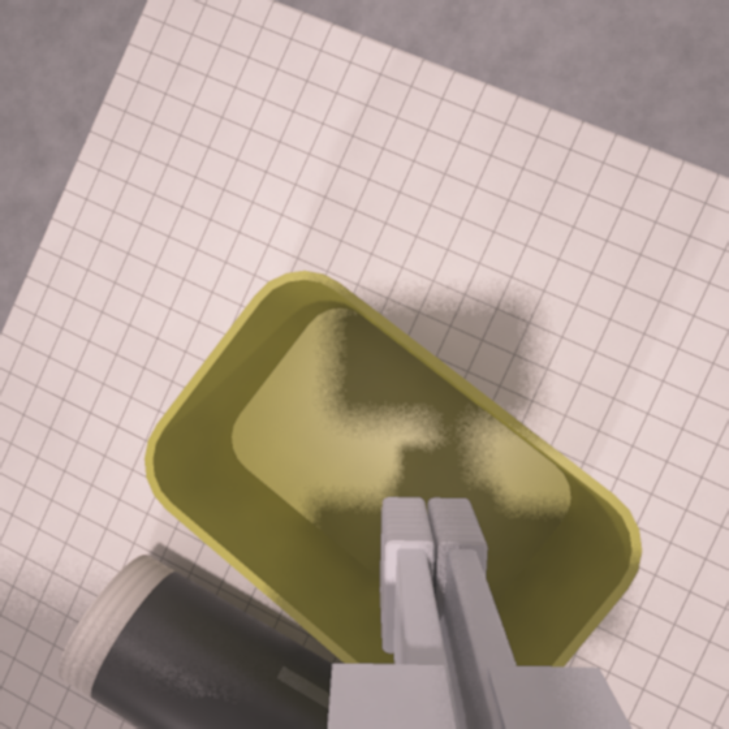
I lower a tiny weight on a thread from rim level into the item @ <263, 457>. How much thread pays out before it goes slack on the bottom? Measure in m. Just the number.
0.075
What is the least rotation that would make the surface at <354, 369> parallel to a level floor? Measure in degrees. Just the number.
0
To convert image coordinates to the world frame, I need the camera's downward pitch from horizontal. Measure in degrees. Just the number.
83
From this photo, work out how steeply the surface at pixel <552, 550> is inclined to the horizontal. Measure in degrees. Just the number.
90
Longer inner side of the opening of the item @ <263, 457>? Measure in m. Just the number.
0.137
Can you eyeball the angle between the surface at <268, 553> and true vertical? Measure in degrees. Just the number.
0
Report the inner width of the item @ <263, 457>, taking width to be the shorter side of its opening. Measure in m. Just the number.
0.085
